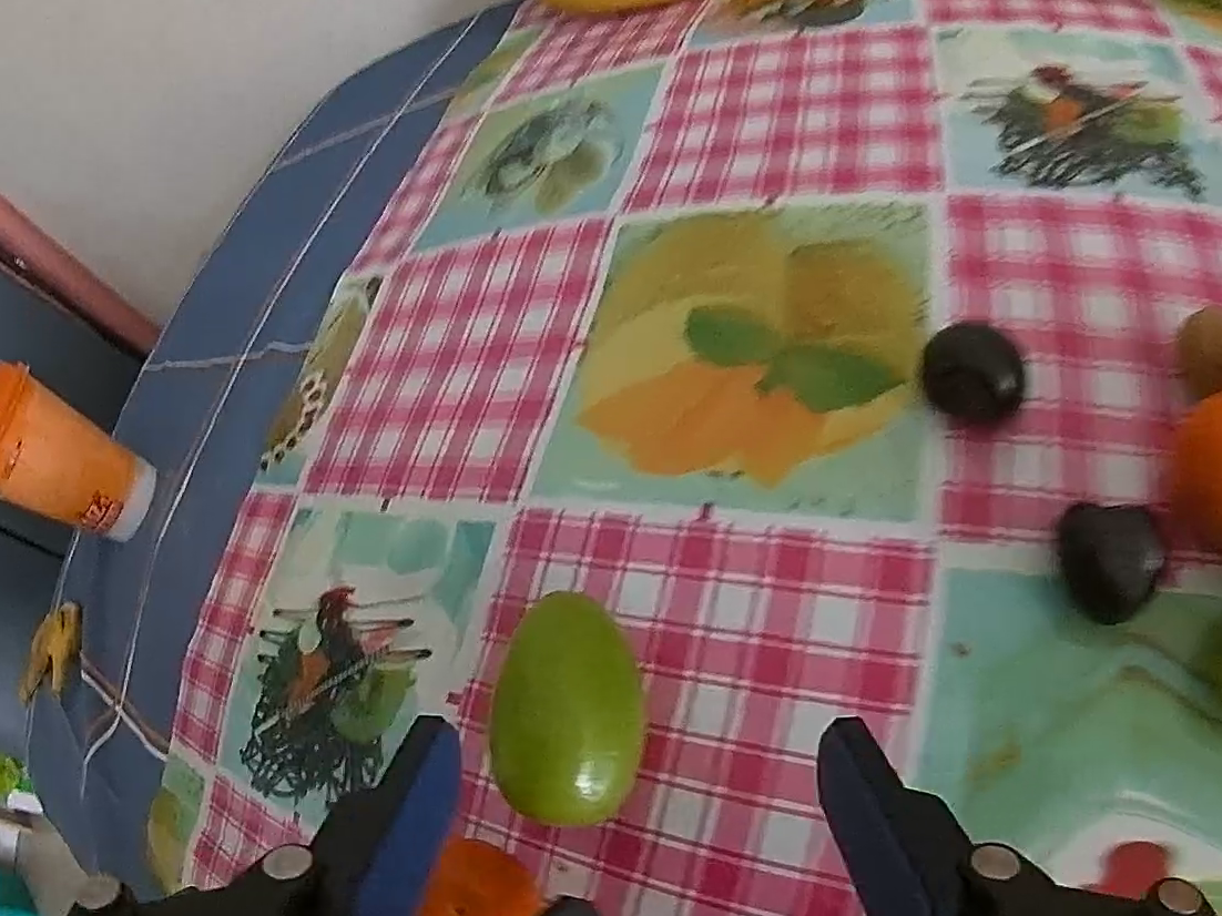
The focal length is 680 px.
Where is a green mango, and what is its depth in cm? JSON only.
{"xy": [566, 714], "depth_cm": 14.3}
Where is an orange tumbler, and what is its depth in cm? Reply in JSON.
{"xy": [79, 475], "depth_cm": 30.3}
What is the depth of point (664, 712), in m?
0.17
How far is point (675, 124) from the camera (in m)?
0.25
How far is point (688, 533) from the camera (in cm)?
18.2
